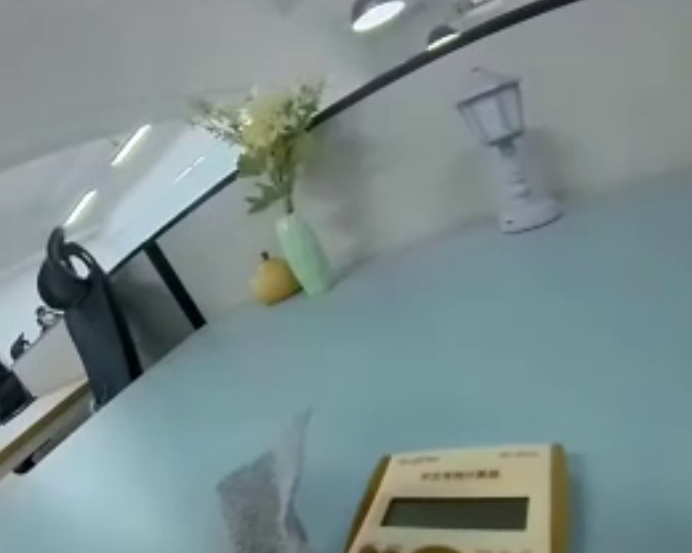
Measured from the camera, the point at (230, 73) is 3937 mm away.
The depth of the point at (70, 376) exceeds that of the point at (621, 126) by 938 mm.
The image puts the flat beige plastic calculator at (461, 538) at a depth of 116 mm.
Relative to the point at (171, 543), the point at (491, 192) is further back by 401 mm.
